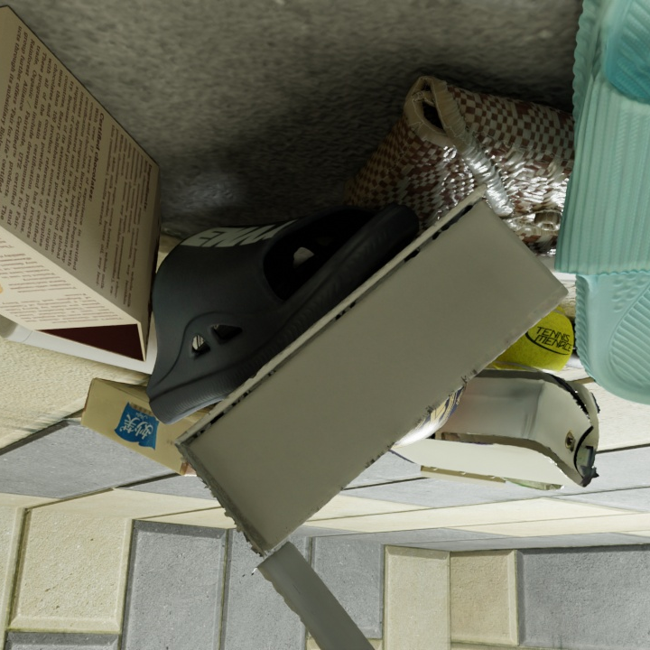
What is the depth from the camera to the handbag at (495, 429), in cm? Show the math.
Edges: (396, 447), (596, 477)
Physical size across the view: about 15.5 cm
Size in pixels = sqrt((596 - 396)^2 + (477 - 447)^2) = 202 px
Focal length: about 830 px
Distance from the camera = focal length * physical size / size in pixels = 830 * 15.5 / 202 = 63.7 cm
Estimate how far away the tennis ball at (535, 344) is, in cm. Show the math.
Edges: (494, 365), (561, 307)
Physical size across the view: about 6.8 cm
Size in pixels = sqrt((561 - 494)^2 + (365 - 307)^2) = 89 px
Distance from the camera = focal length * physical size / size in pixels = 830 * 6.8 / 89 = 63.4 cm
